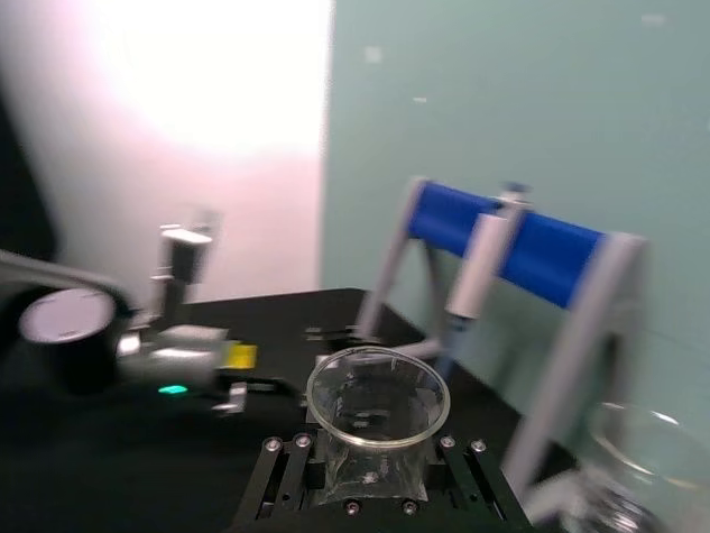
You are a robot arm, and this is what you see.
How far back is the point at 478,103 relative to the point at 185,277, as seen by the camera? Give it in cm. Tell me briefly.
Just about 29.3 cm.

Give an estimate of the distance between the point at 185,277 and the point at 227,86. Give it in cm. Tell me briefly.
About 76.5 cm apart.

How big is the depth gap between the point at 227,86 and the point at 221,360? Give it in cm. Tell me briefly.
Around 56.1 cm, I think.

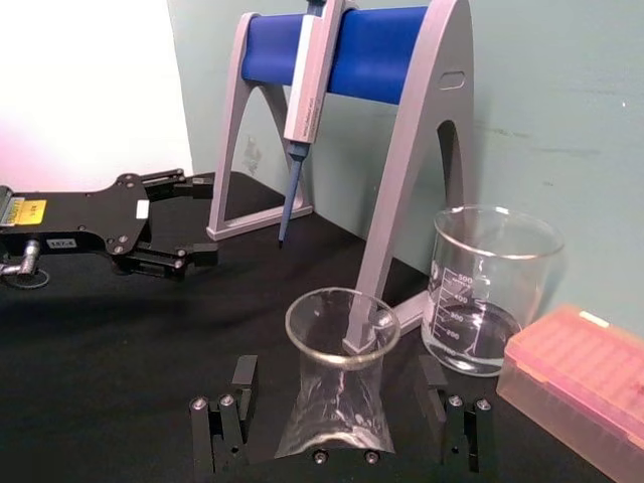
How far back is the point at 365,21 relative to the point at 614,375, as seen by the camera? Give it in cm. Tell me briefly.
Just about 5.7 cm.

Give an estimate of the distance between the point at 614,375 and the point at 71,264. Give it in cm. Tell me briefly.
About 54.2 cm apart.

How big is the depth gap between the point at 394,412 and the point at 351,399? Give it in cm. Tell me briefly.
Around 14.1 cm, I think.

